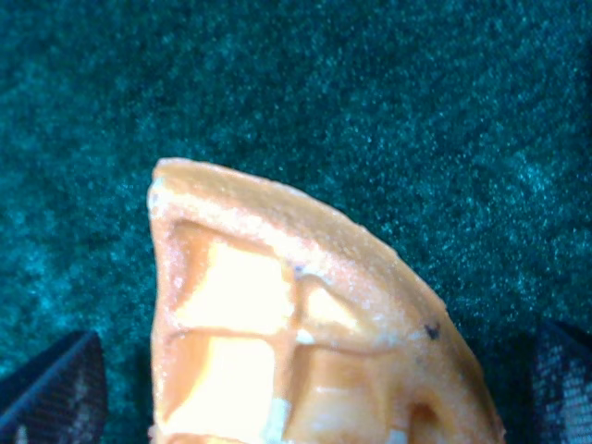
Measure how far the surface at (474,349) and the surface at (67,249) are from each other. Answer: Around 4.1in
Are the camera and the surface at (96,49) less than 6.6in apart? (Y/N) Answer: Y
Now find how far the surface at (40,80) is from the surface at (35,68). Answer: Around 0.1in
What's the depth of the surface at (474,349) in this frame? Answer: Around 5.5in
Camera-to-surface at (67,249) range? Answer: Around 5.6in
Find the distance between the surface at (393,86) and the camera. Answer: Around 5.1in
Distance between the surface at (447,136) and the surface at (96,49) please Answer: Around 3.3in
